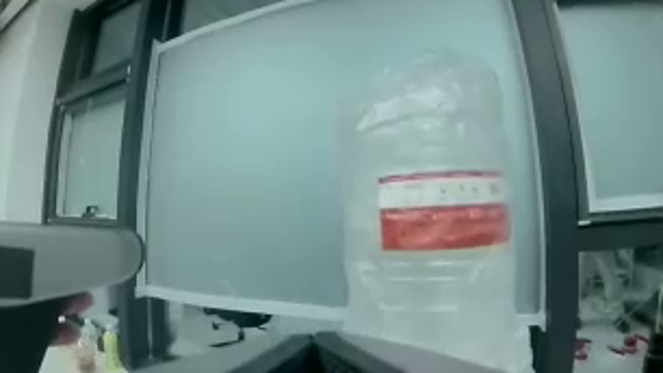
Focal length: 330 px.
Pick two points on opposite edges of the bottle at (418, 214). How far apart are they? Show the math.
Real span ≈ 22.1 cm
Edges: (346, 215), (508, 213)
Span in pixels = √((508 - 346)² + (215 - 213)²) = 162 px
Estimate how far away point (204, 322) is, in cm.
140.1
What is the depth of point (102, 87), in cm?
161.6
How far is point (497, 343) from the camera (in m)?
0.385
